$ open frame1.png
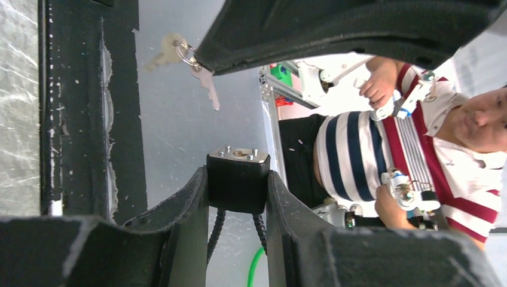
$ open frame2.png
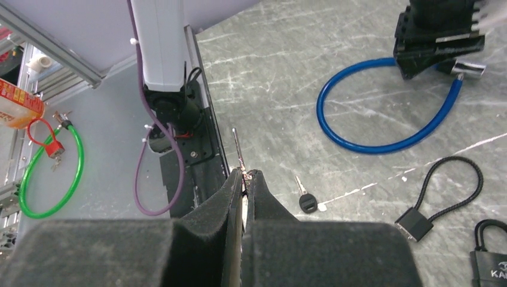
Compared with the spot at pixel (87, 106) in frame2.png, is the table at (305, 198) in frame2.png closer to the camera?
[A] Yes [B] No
[A]
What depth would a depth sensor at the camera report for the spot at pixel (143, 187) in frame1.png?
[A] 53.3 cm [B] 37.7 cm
[B]
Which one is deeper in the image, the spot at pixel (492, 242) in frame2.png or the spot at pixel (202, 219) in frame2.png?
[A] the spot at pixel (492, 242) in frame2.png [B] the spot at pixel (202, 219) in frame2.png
[A]
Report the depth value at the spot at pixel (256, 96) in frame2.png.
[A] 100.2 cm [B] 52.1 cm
[B]
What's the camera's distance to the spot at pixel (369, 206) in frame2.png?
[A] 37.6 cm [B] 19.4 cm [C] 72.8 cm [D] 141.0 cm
[A]
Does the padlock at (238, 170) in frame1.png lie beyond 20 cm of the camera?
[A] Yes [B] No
[B]
